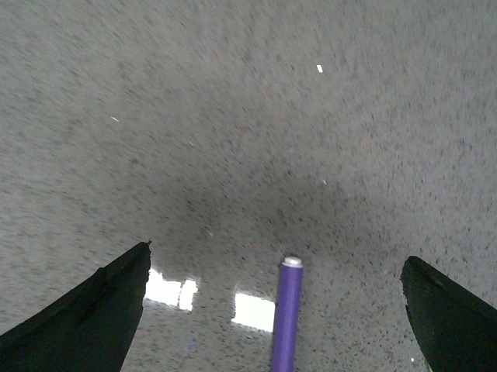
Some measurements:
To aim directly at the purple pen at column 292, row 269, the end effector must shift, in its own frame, down.
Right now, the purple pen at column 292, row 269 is 12 centimeters from the gripper tips.
